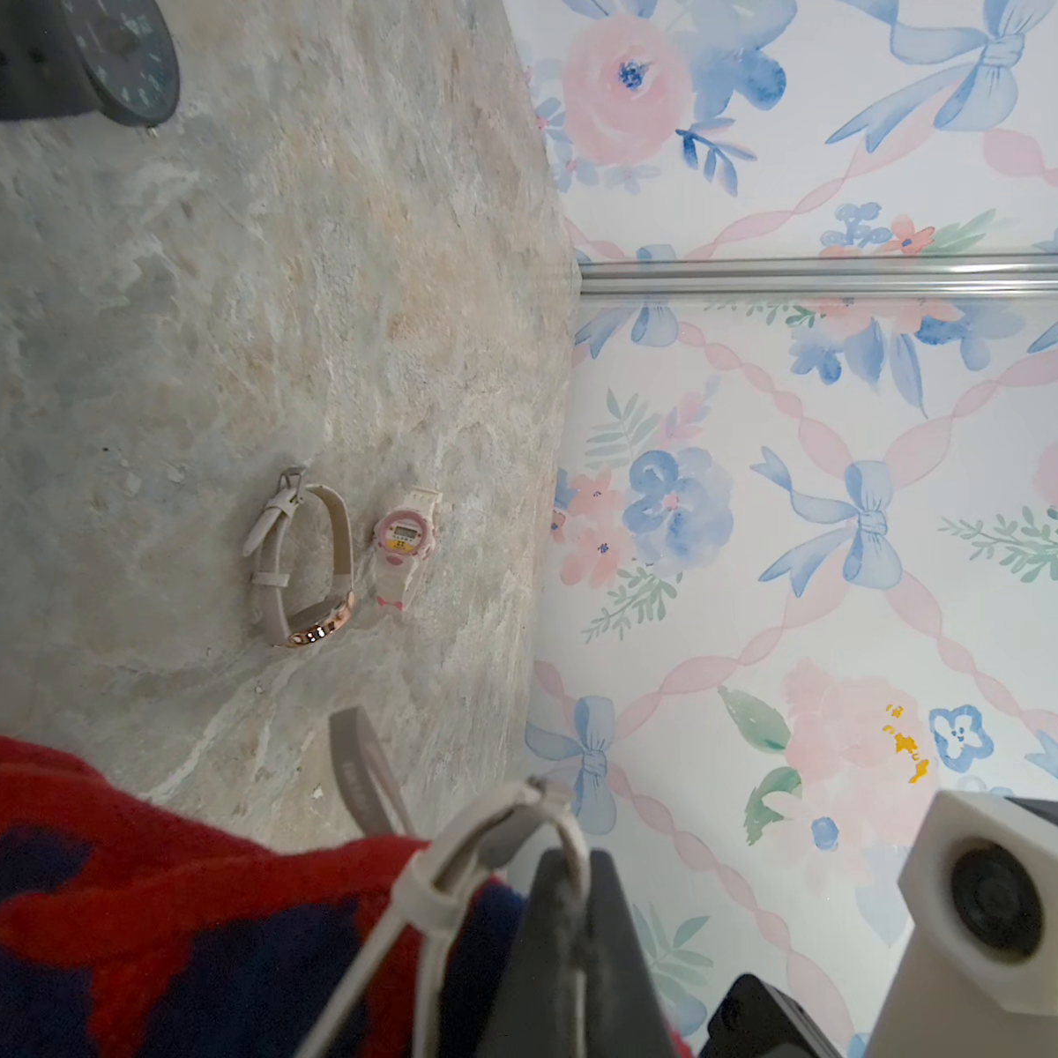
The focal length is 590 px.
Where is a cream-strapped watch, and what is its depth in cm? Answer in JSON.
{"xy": [293, 629], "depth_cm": 24.7}
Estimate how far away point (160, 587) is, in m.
0.201
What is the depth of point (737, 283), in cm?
71.6
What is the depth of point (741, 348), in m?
0.725
